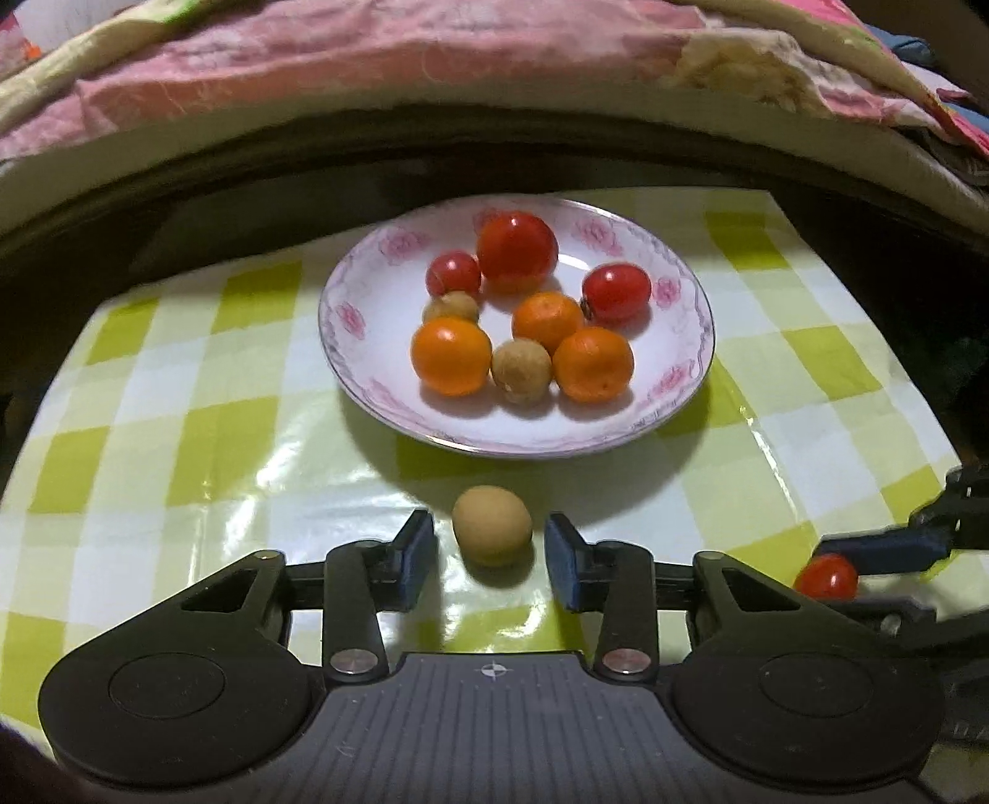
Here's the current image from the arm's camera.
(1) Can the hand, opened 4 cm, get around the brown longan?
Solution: yes
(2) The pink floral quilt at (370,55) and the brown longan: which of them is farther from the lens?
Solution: The pink floral quilt is farther.
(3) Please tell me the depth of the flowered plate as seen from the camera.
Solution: Depth: 19.5 cm.
